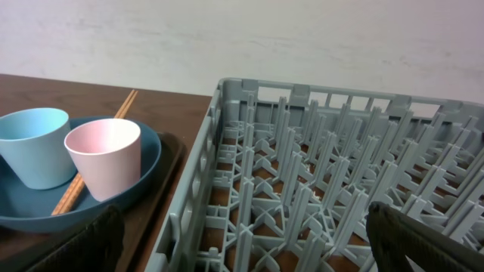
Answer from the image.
Q: Q: how far are the fingertips from the brown serving tray located at column 17, row 241? (in centimetres)
A: 28.6 centimetres.
Q: Q: how far are the fingertips from the light blue cup located at column 34, row 128? (in centimetres)
A: 33.3 centimetres.
Q: Q: how far are the fingertips from the large round blue plate located at column 27, row 204? (in centimetres)
A: 31.9 centimetres.
